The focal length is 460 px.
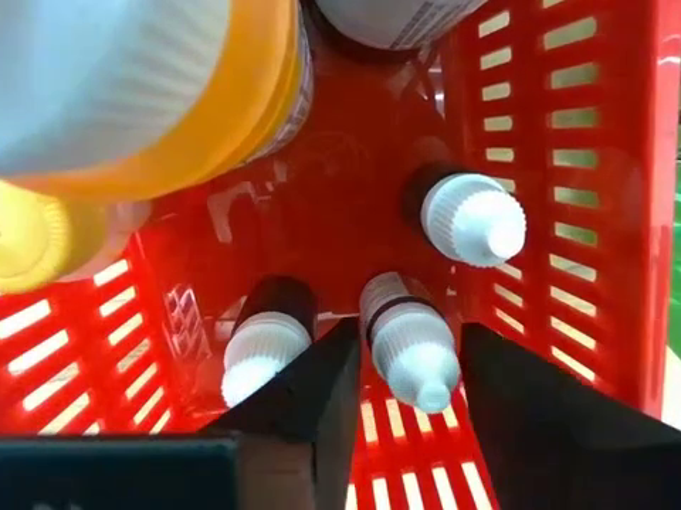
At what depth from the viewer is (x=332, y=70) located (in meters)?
0.111

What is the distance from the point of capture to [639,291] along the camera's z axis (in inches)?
2.84

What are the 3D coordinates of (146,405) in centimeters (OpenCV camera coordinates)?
(-4.7, 3.7, 11.5)

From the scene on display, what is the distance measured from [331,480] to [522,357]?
0.040 metres

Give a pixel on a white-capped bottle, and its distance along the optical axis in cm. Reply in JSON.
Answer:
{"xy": [412, 344], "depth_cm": 8.6}

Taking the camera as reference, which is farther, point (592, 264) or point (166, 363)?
point (166, 363)

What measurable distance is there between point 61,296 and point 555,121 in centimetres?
10.1

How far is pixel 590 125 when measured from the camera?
0.077m

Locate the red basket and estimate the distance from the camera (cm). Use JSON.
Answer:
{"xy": [593, 213], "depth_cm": 8.0}

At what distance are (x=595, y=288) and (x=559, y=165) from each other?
0.025 metres

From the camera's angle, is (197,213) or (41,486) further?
(197,213)

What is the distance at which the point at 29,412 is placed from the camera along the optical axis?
0.081 meters

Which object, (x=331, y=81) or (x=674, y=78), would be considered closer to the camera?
(x=674, y=78)

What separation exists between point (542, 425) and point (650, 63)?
5.4 centimetres

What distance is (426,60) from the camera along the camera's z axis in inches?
4.37

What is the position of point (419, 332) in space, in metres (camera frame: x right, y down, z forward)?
(0.015, 0.015, 0.088)

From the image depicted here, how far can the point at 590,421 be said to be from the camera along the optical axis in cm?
5.9

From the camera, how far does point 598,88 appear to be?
7.3cm

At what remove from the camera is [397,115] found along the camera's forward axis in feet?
0.376
